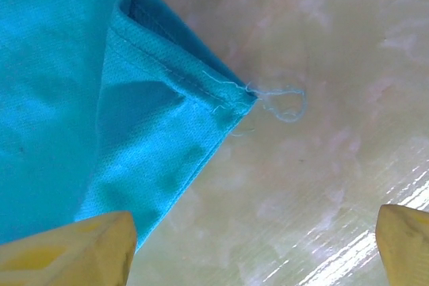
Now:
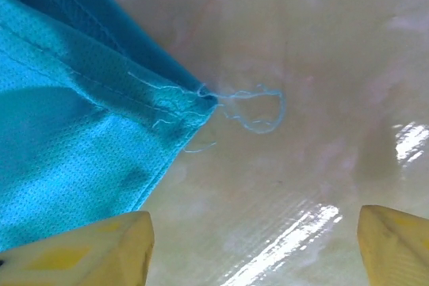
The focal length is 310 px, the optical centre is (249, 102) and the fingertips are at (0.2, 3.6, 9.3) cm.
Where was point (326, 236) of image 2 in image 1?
[336, 205]
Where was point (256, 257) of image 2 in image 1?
[282, 223]
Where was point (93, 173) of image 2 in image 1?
[166, 146]
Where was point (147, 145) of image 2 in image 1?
[206, 126]
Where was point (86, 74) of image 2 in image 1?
[175, 71]
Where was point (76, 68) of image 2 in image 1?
[169, 67]
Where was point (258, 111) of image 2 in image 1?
[287, 105]
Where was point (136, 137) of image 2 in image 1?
[200, 119]
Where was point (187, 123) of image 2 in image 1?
[236, 112]
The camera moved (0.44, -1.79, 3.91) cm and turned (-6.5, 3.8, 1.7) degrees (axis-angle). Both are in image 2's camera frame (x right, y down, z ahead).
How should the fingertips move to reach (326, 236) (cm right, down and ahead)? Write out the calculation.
Match in image 1: (336, 205)
Lens distortion: small
Without the rotation = (336, 205) rotated by (6.5, -3.8, -1.7) degrees = (314, 164)
Shift in y = 164 - 236 = -72 px
Pixels from centre = 164 - 102 = 62 px
Depth = (focal length * move down - pixels from centre * move ahead) / shift = (310 * (-1.79) - 62 * 3.91) / (-72) = (-554.9 - 242.42) / (-72) = -797.32 / (-72) = 11.1 cm
Right of the camera = (x - centre x) * depth / focal length = (326 - 249) * 11.1 / 310 = 2.8 cm
Down from the camera = (y - centre y) * depth / focal length = (236 - 102) * 11.1 / 310 = 4.8 cm
From the fingertips = (right, down, depth) - fingertips = (2.8, 4.8, 11.1) - (0.2, 3.6, 9.3) = (2.6, 1.2, 1.8) cm
Would the fingertips close on that exact spot? no
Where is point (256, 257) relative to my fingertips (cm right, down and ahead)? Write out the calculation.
Match in image 1: (282, 223)
Lens distortion: small
Without the rotation = (282, 223) rotated by (6.5, -3.8, -1.7) degrees = (263, 183)
Shift in y = 183 - 257 = -74 px
Pixels from centre = 183 - 102 = 81 px
Depth = (focal length * move down - pixels from centre * move ahead) / shift = (310 * (-1.79) - 81 * 3.91) / (-74) = (-554.9 - 316.71) / (-74) = -871.61 / (-74) = 11.8 cm
Right of the camera = (x - centre x) * depth / focal length = (256 - 249) * 11.8 / 310 = 0.3 cm
Down from the camera = (y - centre y) * depth / focal length = (257 - 102) * 11.8 / 310 = 5.9 cm
From the fingertips = (right, down, depth) - fingertips = (0.3, 5.9, 11.8) - (0.2, 3.6, 9.3) = (0.1, 2.3, 2.5) cm
Would the fingertips close on that exact spot? no
